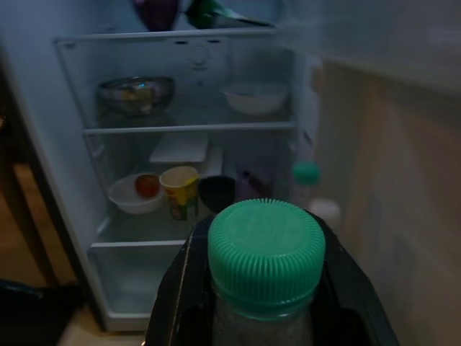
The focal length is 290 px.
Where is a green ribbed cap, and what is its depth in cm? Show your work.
Pixel: (266, 244)
Endpoints: (209, 256), (323, 256)
Size in the image = 323 - 209 = 114 px
True size ≈ 2.6 cm
Depth = focal length * true size / size in the image = 290 * 2.6 / 114 = 6.6 cm
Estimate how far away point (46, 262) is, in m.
0.863
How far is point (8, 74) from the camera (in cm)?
44.4
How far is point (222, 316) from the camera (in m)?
0.067
